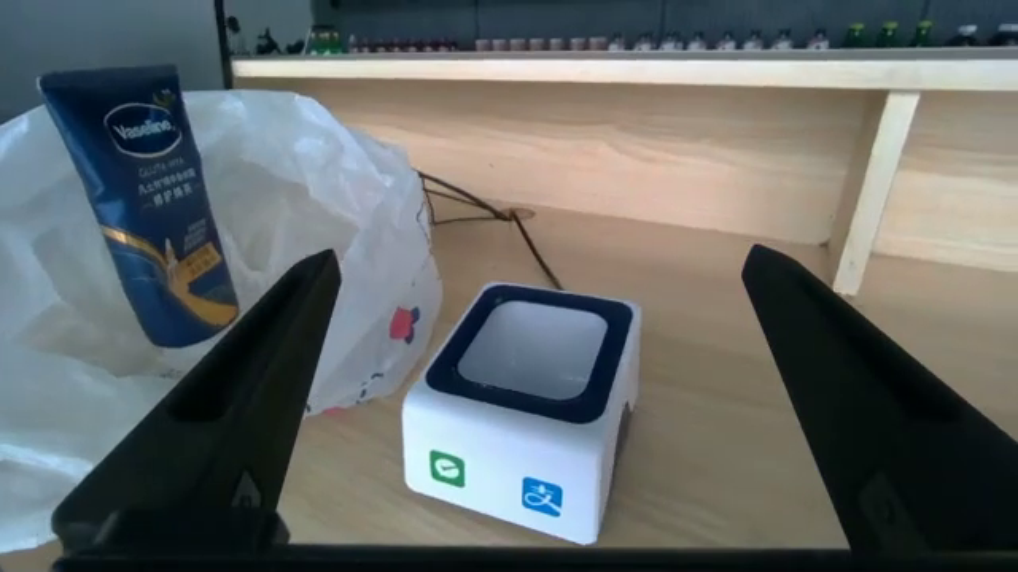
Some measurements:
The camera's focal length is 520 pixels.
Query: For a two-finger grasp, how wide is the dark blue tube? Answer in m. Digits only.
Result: 0.073
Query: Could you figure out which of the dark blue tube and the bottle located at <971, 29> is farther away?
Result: bottle
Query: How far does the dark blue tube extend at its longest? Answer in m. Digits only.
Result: 0.174
